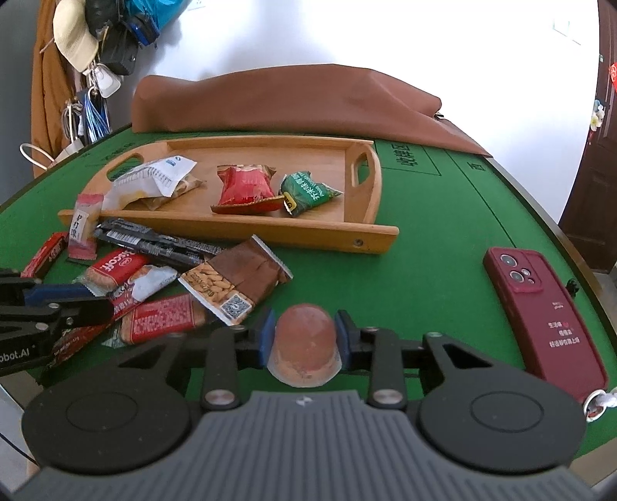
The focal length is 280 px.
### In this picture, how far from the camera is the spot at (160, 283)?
Roughly 19.7 cm.

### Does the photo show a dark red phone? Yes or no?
Yes

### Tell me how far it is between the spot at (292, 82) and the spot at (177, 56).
My estimate is 73.9 cm.

